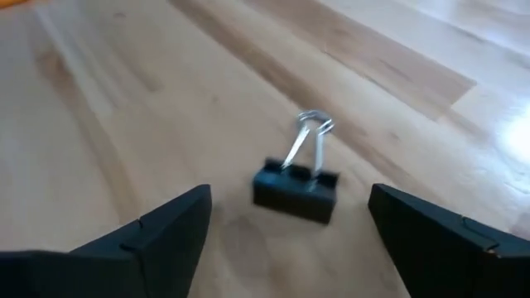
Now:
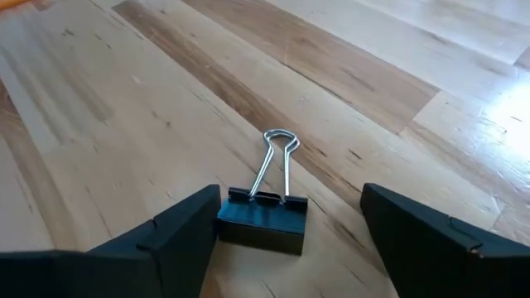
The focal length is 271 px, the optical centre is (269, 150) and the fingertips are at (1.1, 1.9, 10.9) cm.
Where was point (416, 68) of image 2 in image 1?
[450, 62]
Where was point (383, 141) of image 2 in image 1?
[420, 125]
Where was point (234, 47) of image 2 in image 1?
[275, 34]
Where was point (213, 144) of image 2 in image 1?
[257, 120]
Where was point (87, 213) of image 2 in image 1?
[140, 173]
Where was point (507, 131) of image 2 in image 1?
out of view
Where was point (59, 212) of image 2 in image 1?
[116, 170]
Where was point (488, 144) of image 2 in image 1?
[525, 135]
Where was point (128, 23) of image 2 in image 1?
[177, 10]
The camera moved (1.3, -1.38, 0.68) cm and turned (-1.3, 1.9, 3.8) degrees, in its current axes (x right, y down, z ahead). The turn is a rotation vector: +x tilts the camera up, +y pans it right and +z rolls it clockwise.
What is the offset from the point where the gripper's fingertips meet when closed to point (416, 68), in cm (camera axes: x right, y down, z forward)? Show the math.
In image 1: (450, 62)
Lens distortion: small
With the camera's turn undone = (450, 62) rotated by (1.3, -1.9, -3.8) degrees = (432, 46)
Parallax in y = 46 − 68 = -22 px
Pixels from centre = 46 − 150 = -104 px
Depth = (focal length × move down − pixels from centre × move ahead) / parallax = (271 × (-1.38) − (-104) × 0.68) / (-22) = (-373.98 − (-70.72)) / (-22) = -303.26 / (-22) = 13.8 cm
Right of the camera = (x − centre x) × depth / focal length = (416 − 269) × 13.8 / 271 = 7.5 cm
Down from the camera = (y − centre y) × depth / focal length = (68 − 150) × 13.8 / 271 = -4.2 cm
From the fingertips = (right, down, depth) − fingertips = (7.5, -4.2, 13.8) − (1.1, 1.9, 10.9) = (6.4, -6.1, 2.9) cm
Would closing now pinch that exact spot? no
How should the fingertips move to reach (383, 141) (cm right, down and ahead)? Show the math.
In image 1: (420, 125)
Lens distortion: small
With the camera's turn undone = (420, 125) rotated by (1.3, -1.9, -3.8) degrees = (407, 110)
Parallax in y = 110 − 141 = -31 px
Pixels from centre = 110 − 150 = -40 px
Depth = (focal length × move down − pixels from centre × move ahead) / parallax = (271 × (-1.38) − (-40) × 0.68) / (-31) = (-373.98 − (-27.2)) / (-31) = -346.78 / (-31) = 11.2 cm
Right of the camera = (x − centre x) × depth / focal length = (383 − 269) × 11.2 / 271 = 4.7 cm
Down from the camera = (y − centre y) × depth / focal length = (141 − 150) × 11.2 / 271 = -0.4 cm
From the fingertips = (right, down, depth) − fingertips = (4.7, -0.4, 11.2) − (1.1, 1.9, 10.9) = (3.6, -2.3, 0.3) cm
Would closing now pinch that exact spot? no
